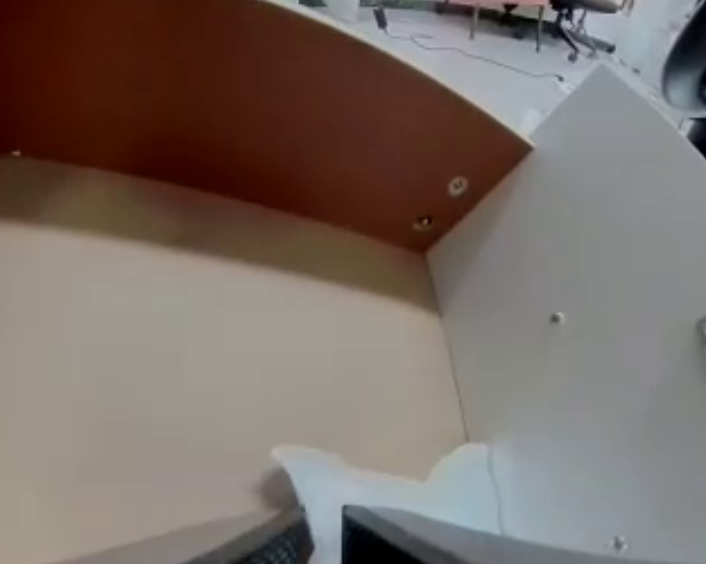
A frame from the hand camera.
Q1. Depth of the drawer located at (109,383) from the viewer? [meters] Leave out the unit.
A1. 0.099

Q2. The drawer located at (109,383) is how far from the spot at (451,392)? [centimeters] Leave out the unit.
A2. 16.3

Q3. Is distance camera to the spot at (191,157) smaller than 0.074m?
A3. No

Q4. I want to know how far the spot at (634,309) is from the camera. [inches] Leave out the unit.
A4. 4.4

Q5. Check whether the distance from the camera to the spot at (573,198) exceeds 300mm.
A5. No

